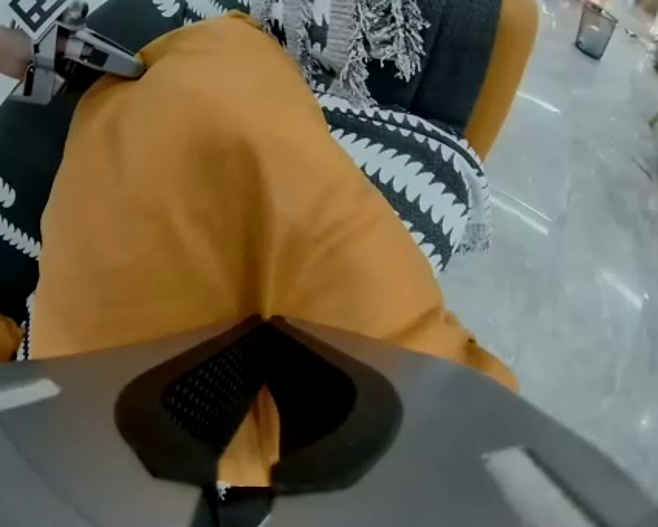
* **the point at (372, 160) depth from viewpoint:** 24.3 cm
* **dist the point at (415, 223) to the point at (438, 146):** 9.1 cm
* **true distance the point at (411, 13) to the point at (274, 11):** 17.1 cm
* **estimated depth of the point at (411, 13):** 13.0 cm
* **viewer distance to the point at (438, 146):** 23.1 cm
